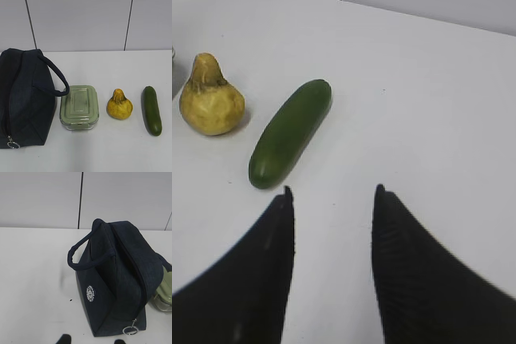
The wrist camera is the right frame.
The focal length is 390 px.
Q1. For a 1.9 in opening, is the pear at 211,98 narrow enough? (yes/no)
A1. no

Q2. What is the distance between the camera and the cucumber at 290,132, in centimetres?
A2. 43.0 cm

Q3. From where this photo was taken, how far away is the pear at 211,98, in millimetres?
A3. 424 mm

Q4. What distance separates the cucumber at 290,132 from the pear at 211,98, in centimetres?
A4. 9.2 cm

